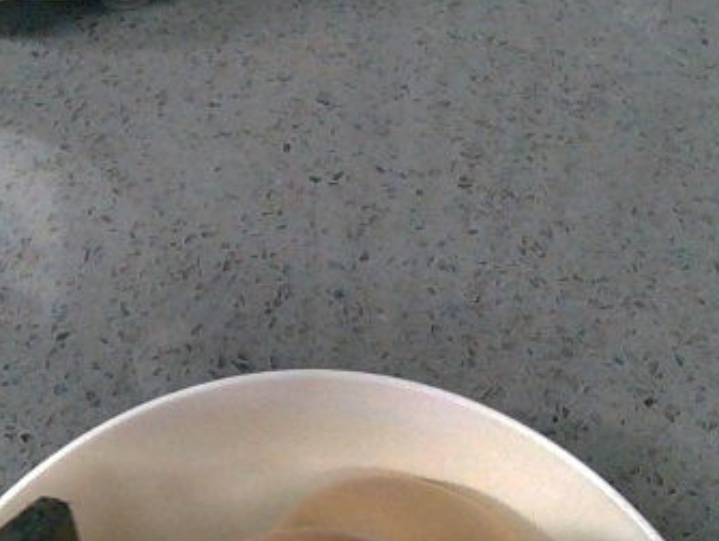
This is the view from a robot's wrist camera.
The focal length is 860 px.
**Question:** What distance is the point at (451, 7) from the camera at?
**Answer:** 29.7 centimetres

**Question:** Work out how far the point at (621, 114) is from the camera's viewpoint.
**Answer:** 26.4 centimetres

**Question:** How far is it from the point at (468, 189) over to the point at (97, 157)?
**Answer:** 10.4 centimetres

